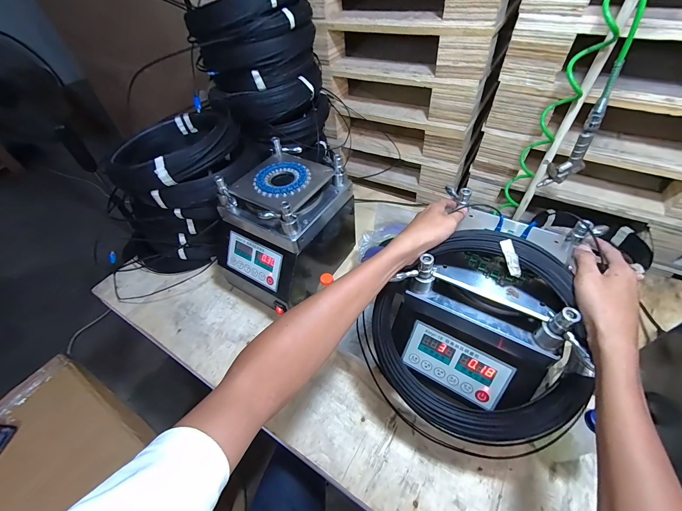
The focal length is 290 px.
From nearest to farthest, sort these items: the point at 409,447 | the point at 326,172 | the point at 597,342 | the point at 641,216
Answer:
the point at 597,342 → the point at 409,447 → the point at 326,172 → the point at 641,216

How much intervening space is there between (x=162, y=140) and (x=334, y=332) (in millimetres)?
812

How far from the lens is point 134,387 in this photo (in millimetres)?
1360

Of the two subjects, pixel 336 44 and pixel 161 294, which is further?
pixel 336 44

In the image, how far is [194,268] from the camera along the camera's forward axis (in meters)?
0.832

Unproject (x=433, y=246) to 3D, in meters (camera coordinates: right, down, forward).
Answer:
(0.130, -0.012, 0.413)

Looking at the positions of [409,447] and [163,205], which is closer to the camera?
[409,447]

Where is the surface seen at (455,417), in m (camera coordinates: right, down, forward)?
(0.170, 0.241, 0.435)

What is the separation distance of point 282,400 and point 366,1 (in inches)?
51.56

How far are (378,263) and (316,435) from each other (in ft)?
1.235

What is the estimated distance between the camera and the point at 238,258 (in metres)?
0.662

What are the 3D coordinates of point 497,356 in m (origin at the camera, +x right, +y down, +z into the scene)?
(0.259, 0.167, 0.484)

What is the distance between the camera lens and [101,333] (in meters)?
1.534

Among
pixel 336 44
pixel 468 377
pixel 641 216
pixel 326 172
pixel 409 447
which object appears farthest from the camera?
pixel 336 44

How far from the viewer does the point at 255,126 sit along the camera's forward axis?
2.622 feet

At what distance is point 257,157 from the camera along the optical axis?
2.526ft

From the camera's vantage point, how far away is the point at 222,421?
0.264 meters

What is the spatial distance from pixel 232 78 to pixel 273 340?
29.20 inches

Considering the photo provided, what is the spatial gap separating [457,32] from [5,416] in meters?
1.451

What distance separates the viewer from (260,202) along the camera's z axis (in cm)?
59.6

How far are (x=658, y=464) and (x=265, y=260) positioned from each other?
595 mm

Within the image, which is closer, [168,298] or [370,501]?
[370,501]

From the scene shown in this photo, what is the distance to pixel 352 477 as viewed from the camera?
49.7 cm
